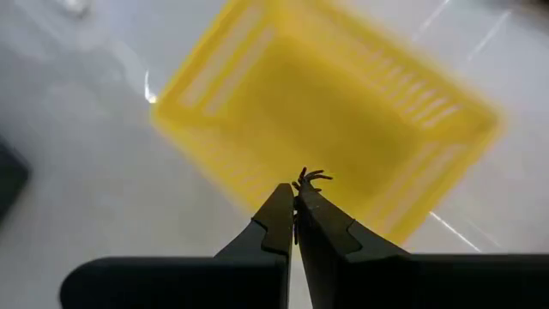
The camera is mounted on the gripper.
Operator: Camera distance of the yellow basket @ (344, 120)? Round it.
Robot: 19 centimetres
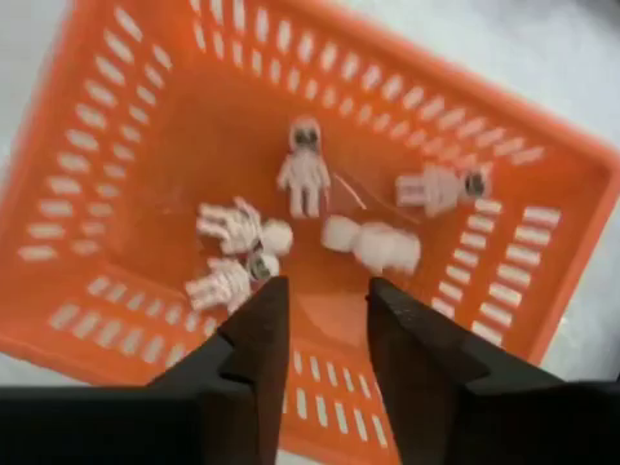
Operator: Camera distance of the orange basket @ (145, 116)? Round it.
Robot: 14 centimetres
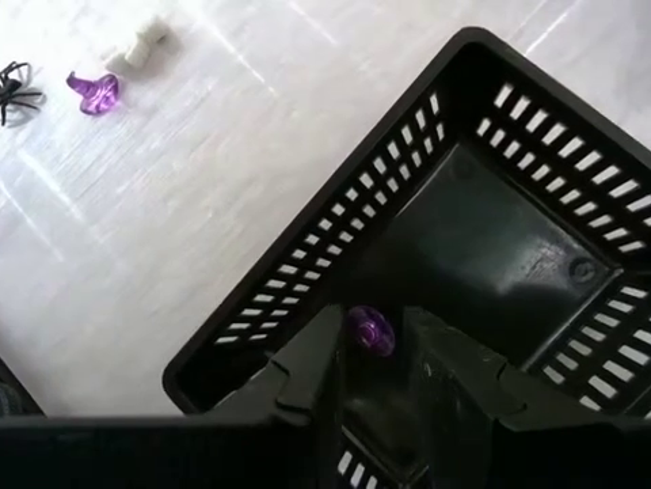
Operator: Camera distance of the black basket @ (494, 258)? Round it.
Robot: 18 centimetres
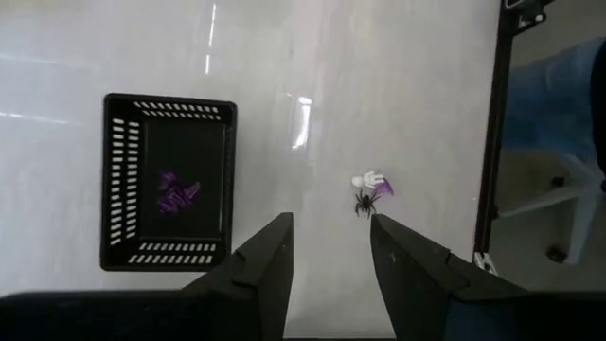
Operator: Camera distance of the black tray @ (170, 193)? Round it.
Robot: 32 centimetres
